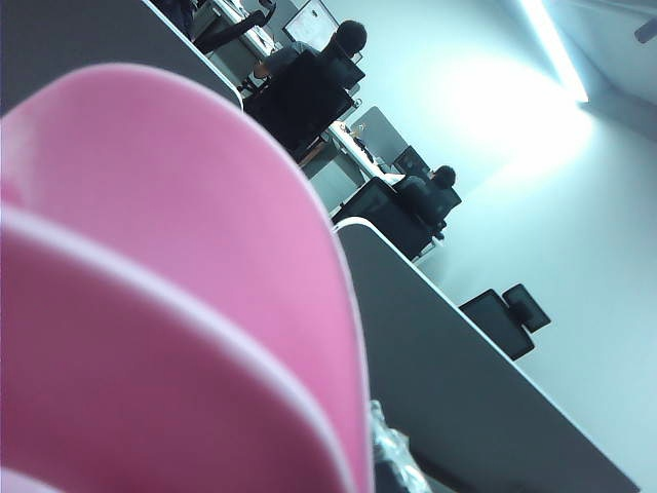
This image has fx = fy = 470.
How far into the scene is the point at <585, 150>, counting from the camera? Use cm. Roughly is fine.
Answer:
380 cm
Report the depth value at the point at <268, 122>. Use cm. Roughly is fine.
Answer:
304 cm
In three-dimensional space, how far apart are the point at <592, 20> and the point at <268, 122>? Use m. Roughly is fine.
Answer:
2.67 m
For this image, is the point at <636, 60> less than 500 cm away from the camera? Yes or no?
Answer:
yes
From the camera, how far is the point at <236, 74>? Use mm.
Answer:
3517 mm
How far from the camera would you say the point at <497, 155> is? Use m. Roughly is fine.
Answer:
4.45 m
